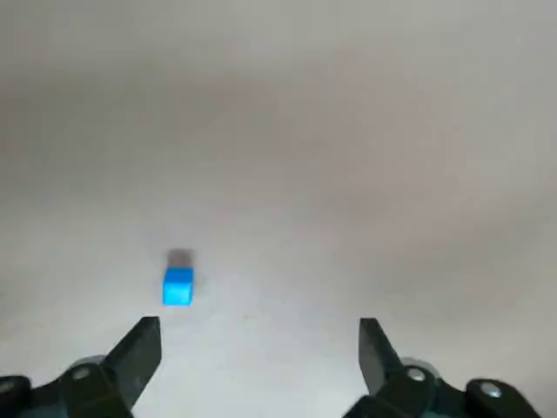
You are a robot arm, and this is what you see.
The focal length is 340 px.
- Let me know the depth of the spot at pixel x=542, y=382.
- 378 millimetres.
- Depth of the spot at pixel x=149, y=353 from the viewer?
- 129 millimetres.
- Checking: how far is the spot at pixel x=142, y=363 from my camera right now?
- 122 millimetres.
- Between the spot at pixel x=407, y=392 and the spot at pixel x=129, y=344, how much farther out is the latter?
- 27 millimetres.
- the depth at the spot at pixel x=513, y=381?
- 371 millimetres.
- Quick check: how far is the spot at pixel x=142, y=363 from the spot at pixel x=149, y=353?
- 6 millimetres.
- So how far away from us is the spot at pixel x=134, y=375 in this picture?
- 116 millimetres.
